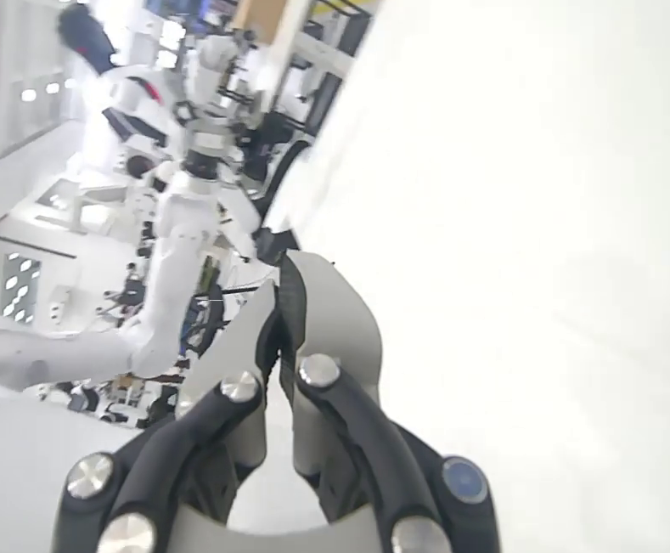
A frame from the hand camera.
[request] Depth of the point at (607,459) from the viewer? I need it in inches. Roughly is fine.
[reply] 8 inches.
[request] Estimate the real-world distance between the point at (593,148) and the point at (607,459). I need it in inches. Roughly is fine.
[reply] 8 inches.
[request] does the point at (655,211) sit further than 4 inches away from the lens
Yes or no?
[reply] Yes.
[request] How long would a straight line from the point at (513,490) to the point at (200,87) be? I need it in inches. Roughly is fine.
[reply] 62 inches.
[request] Of the point at (513,490) and the point at (200,87), which sits deeper in the scene?
[reply] The point at (200,87).
[request] The point at (317,413) closer than 2 inches to the lens? Yes or no?
[reply] No.
